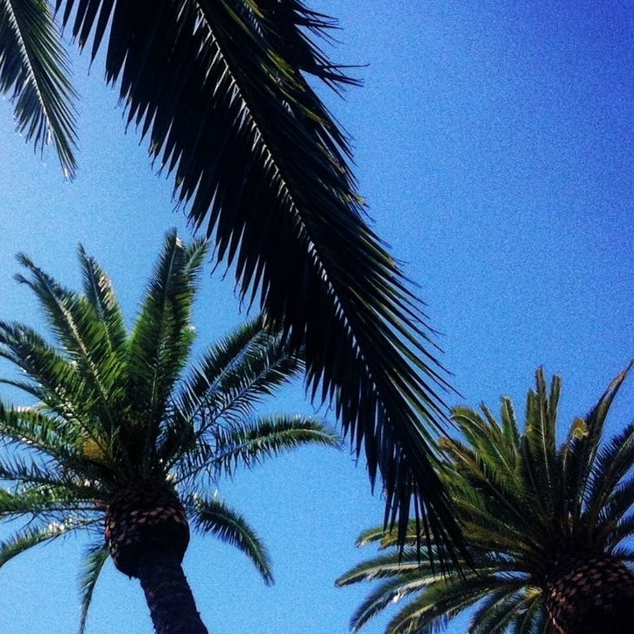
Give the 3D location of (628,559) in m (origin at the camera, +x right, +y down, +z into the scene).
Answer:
(5.20, 4.07, 17.28)

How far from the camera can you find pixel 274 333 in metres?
3.71

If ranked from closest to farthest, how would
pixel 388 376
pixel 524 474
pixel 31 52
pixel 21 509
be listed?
pixel 388 376 → pixel 31 52 → pixel 21 509 → pixel 524 474

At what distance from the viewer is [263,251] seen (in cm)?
360

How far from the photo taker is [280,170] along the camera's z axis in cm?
360

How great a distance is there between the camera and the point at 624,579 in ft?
51.7

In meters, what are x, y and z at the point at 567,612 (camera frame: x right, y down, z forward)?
(3.83, 4.53, 15.70)

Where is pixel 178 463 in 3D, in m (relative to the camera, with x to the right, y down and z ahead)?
(-2.00, 2.11, 14.27)

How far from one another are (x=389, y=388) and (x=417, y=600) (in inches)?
576

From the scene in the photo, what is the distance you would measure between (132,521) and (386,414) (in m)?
10.0

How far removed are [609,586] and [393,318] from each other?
13.4m

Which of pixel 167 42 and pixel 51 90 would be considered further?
pixel 51 90

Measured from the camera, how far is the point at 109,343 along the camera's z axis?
46.6 feet

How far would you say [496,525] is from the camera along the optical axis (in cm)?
1629

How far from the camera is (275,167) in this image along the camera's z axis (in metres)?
3.62

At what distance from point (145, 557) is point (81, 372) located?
2.85 metres

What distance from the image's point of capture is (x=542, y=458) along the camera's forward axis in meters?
16.8

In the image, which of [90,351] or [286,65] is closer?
[286,65]

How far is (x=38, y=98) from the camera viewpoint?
21.0 feet

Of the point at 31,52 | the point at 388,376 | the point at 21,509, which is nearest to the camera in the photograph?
the point at 388,376

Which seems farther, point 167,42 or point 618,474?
point 618,474

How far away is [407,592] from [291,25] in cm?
1439

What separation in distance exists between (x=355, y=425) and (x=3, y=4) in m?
3.95
